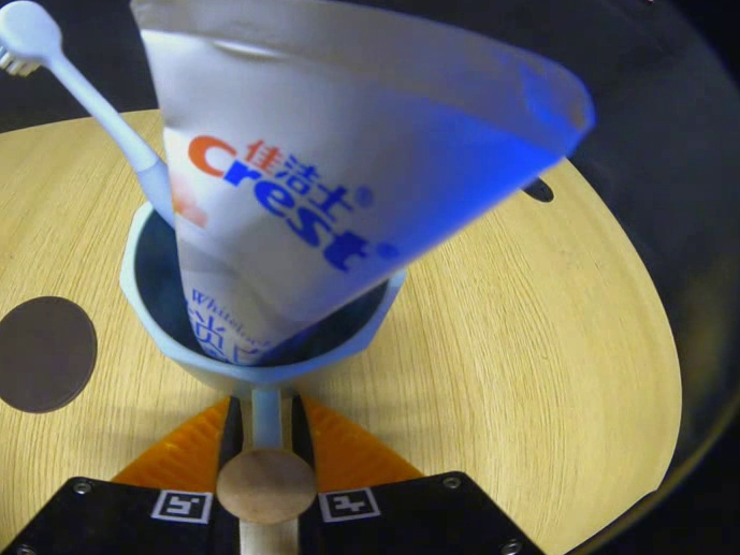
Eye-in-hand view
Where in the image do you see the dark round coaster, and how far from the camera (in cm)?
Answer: (41, 353), 12.1cm
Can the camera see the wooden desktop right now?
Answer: yes
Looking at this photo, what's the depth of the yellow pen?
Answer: no yellow pen in this image
